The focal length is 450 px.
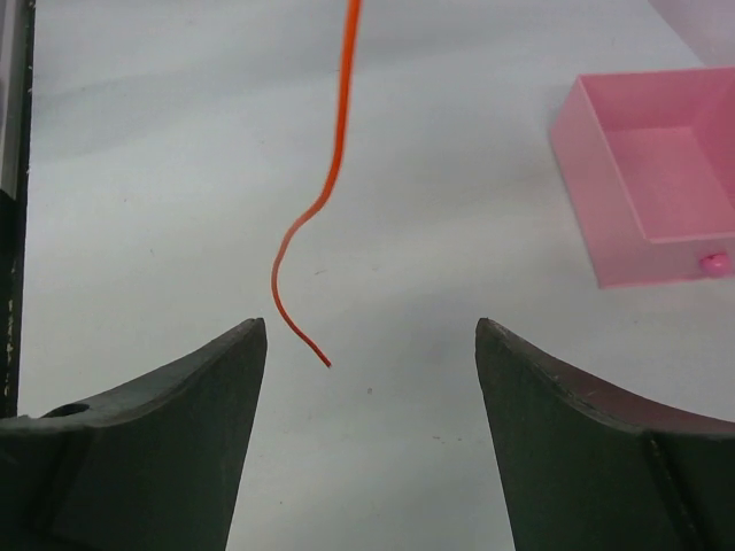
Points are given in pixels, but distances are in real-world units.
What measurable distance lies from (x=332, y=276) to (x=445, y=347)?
10.7cm

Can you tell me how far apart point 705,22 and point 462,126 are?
0.30 m

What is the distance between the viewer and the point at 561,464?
0.272ft

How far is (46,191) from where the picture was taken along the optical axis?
403mm

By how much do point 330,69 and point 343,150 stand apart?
0.11m

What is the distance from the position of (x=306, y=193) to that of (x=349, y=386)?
178 mm

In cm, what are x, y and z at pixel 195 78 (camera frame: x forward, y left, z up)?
(46.7, 18.5, 21.0)

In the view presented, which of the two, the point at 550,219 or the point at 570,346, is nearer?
the point at 570,346

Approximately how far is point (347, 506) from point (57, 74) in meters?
0.52

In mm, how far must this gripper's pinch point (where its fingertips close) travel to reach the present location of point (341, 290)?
215

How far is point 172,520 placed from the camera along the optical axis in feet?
0.27

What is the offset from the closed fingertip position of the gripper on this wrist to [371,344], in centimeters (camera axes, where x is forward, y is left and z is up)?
(19.4, 0.0, -3.4)

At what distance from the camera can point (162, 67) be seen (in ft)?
1.55

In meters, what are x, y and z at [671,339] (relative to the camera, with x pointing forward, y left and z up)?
(0.349, -0.234, -0.048)

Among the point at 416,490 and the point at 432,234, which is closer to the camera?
the point at 416,490

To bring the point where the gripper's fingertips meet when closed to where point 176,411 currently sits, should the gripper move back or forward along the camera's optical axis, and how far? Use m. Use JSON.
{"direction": "back", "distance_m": 0.065}

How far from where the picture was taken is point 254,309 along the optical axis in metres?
0.35

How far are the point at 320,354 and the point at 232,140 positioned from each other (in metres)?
0.23

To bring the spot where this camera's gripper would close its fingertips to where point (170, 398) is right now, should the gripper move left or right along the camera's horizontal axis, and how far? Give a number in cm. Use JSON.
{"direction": "left", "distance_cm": 3.6}

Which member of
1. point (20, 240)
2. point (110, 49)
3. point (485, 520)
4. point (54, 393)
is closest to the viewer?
point (485, 520)

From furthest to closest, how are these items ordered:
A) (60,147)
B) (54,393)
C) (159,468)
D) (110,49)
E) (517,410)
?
(110,49), (60,147), (54,393), (517,410), (159,468)

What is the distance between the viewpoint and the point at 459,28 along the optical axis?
1.666ft

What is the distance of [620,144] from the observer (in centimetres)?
43.1

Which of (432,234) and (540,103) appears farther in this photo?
(540,103)

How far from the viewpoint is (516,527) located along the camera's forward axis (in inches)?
4.32

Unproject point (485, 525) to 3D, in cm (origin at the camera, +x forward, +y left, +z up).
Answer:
(29.1, -7.3, -16.1)

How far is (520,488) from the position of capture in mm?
106
